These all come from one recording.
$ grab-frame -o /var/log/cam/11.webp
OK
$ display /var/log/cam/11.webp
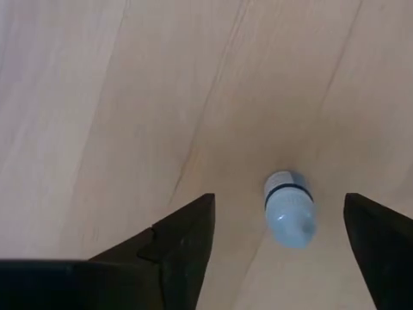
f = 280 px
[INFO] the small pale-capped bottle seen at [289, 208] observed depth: 101 millimetres
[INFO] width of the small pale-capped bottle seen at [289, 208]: 19 millimetres
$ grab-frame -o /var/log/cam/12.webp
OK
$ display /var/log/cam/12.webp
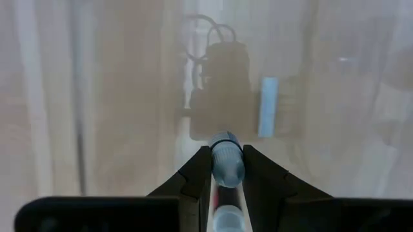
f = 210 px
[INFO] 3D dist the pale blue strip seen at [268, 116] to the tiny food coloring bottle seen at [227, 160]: 60 millimetres
